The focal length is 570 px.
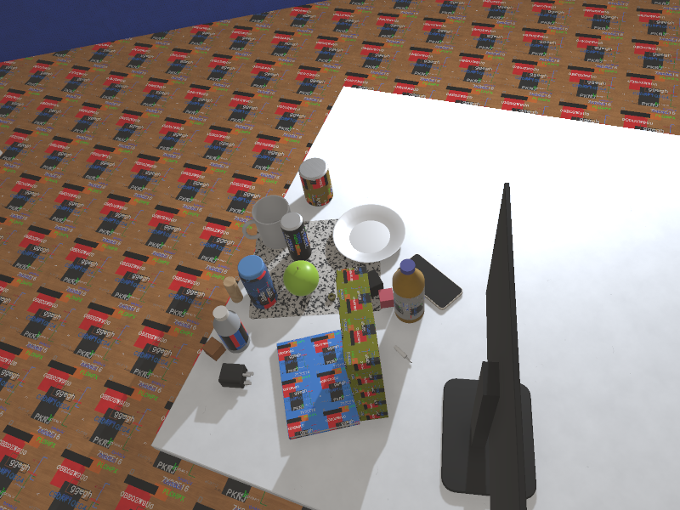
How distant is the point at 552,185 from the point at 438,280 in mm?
403

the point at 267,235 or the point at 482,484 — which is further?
the point at 267,235

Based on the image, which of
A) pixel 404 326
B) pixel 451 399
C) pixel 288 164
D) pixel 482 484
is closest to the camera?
pixel 482 484

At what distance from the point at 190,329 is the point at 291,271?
122.9 centimetres

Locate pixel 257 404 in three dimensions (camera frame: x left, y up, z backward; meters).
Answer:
(0.173, -0.312, -1.196)

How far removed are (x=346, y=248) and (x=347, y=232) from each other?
5.3 cm

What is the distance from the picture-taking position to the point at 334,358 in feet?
3.994

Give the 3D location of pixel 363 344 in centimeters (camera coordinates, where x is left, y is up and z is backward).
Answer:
(-3.9, -14.8, -94.3)

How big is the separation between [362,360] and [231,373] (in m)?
0.390

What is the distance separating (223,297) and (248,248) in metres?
0.262

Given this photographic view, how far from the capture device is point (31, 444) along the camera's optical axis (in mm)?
2165

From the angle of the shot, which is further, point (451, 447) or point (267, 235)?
point (267, 235)

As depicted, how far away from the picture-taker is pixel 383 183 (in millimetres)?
1502

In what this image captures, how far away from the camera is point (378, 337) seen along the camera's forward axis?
125.0cm

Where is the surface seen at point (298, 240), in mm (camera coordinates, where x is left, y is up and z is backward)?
(95, 34, -1315)

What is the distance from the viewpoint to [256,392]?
3.973 ft

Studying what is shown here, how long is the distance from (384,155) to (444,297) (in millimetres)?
476

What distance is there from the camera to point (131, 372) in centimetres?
228.8

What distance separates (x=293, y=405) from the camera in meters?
1.169

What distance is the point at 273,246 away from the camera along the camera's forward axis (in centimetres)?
141.4

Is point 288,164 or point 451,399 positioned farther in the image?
point 288,164

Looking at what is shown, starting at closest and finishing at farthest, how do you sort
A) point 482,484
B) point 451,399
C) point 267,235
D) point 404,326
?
point 482,484, point 451,399, point 404,326, point 267,235

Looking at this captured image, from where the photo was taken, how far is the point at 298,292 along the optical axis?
1290 mm
